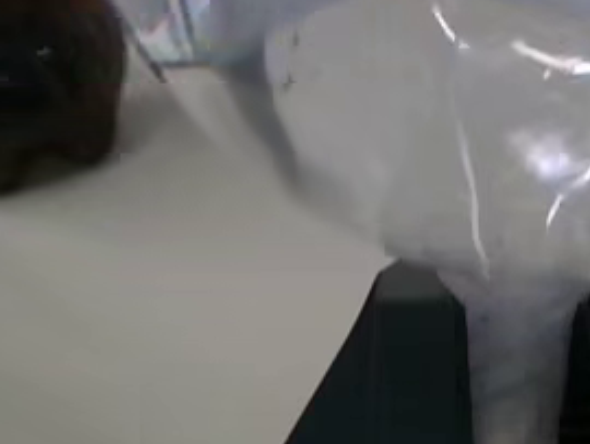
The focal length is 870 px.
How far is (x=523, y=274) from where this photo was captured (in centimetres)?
7.6

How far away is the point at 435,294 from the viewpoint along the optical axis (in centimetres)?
7.7

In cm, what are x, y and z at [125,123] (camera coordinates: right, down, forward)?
(-5.3, -3.1, 28.3)

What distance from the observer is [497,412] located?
8.0cm

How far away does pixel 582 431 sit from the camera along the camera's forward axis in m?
0.07

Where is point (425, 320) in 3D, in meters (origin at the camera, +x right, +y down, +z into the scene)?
(0.011, 0.009, 0.074)

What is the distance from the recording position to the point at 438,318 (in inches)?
2.92

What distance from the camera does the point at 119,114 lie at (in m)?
0.29

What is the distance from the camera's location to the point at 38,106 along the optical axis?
0.806 ft

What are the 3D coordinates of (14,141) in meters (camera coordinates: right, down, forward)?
(-0.077, -0.023, 0.249)

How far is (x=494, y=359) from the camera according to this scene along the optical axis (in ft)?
0.26

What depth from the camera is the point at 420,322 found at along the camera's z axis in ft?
0.24
